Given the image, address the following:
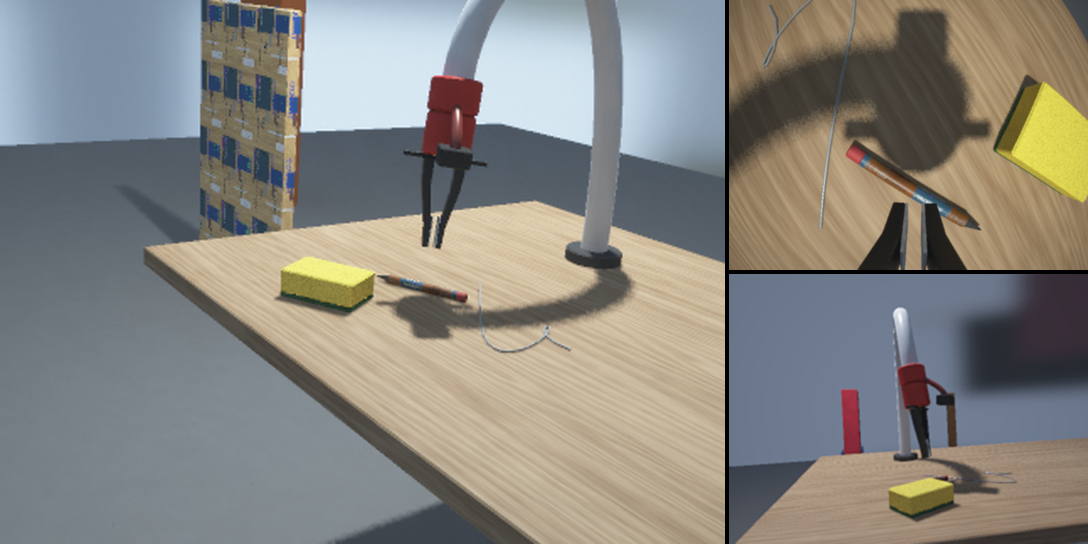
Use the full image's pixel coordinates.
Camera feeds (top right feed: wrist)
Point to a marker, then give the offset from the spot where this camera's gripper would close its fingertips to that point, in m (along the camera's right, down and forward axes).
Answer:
[907,187], offset (-0.004, -0.005, 0.054)

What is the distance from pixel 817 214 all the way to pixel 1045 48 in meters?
0.287

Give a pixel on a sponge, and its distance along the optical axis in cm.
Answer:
[1052,142], 15.6 cm

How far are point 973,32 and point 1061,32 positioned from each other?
0.118 metres

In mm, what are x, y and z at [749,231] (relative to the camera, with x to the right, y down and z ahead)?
(-175, 104, 182)

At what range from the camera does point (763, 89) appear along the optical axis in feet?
0.594

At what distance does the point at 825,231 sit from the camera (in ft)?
0.612

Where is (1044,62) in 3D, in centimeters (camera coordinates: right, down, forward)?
(14.4, -7.7, 19.4)

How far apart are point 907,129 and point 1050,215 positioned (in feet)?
0.600

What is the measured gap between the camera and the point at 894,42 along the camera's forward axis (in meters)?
0.186

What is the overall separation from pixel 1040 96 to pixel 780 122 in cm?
22.9

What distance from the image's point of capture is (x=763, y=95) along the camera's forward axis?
0.595ft

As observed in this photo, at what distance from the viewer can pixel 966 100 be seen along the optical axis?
0.624ft

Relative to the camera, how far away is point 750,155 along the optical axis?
18.1 cm

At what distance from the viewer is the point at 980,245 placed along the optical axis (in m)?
0.194

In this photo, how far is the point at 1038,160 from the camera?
0.510 feet
